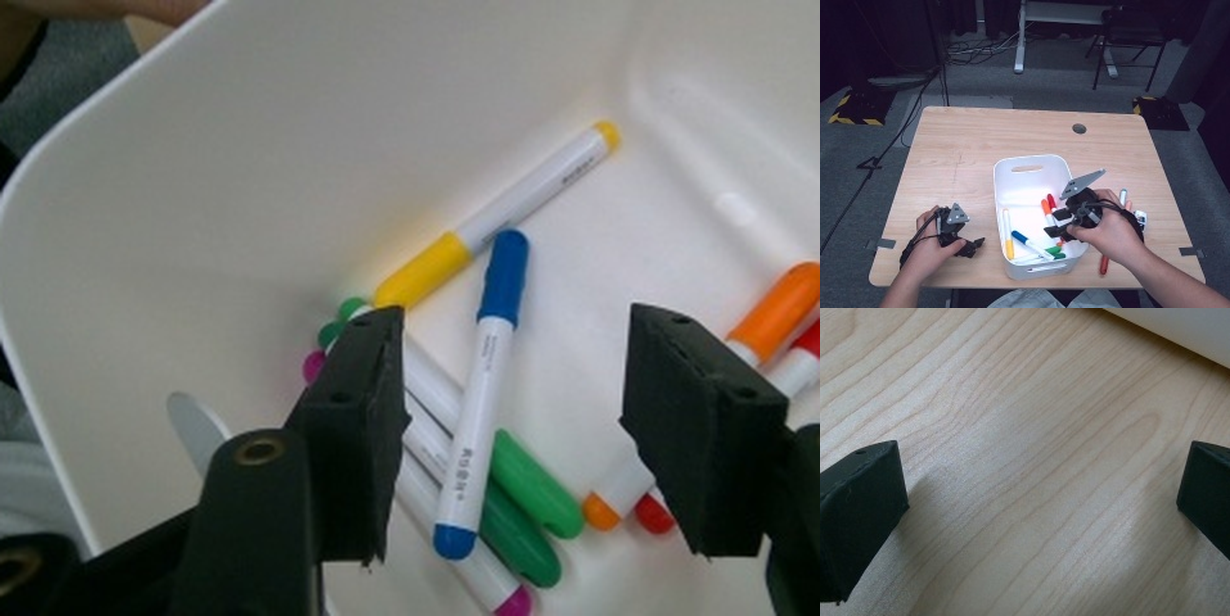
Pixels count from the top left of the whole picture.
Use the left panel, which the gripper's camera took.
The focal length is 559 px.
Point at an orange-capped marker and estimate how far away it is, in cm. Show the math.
Position in the image: (746, 337)
Opposite edges: (767, 296), (798, 325)
Size in pixels = √((798 − 767)² + (325 − 296)²) = 42 px
True size ≈ 1.7 cm
Distance = focal length × true size / size in pixels = 559 × 1.7 / 42 = 22.6 cm
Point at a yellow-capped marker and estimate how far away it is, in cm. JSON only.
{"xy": [490, 224], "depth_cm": 24.8}
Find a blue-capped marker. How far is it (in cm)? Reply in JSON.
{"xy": [486, 381], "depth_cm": 22.4}
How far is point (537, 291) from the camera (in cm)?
24.6
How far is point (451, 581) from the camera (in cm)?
22.2
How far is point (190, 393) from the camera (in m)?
0.166
